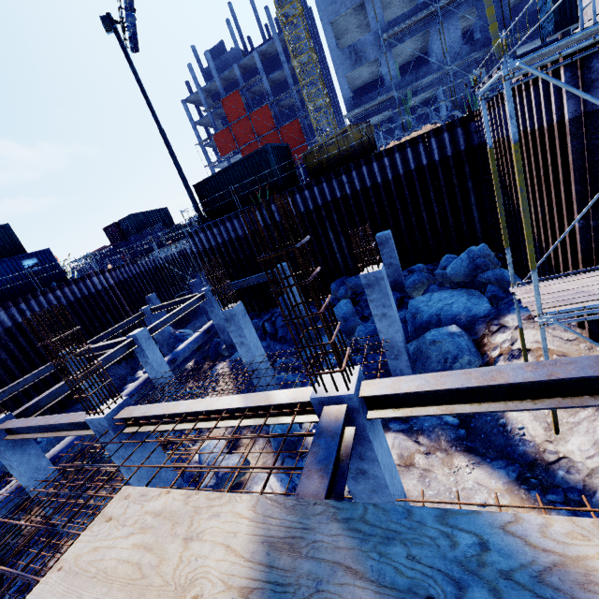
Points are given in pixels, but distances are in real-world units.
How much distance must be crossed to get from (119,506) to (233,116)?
59.1m

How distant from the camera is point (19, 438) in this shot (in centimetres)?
768

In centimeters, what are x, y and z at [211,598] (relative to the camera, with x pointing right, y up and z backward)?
(-66, -225, -225)

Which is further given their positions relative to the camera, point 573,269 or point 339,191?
point 339,191

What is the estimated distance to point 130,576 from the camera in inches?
105

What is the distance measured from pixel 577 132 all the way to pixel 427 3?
25958mm

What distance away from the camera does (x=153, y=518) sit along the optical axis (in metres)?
3.17

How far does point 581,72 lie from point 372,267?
5148 millimetres

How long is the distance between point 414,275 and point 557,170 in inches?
234

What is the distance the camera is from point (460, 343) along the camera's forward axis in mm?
8406

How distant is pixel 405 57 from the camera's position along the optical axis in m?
28.9

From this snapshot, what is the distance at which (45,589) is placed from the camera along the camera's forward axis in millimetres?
2852

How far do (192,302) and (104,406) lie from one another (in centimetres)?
984

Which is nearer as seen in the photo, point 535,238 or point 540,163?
point 540,163

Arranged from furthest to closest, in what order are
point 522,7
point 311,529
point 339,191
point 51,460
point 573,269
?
point 522,7 → point 339,191 → point 51,460 → point 573,269 → point 311,529

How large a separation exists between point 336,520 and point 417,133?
649 inches

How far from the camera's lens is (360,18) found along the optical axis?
27.0m

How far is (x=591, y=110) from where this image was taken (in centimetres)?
530

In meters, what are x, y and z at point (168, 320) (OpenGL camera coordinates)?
(-6.15, -0.99, -14.12)

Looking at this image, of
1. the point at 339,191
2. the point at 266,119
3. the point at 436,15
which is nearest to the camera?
the point at 339,191

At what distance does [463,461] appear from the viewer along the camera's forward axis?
21.6ft

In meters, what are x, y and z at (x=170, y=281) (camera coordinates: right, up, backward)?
(-13.72, 1.95, -31.92)
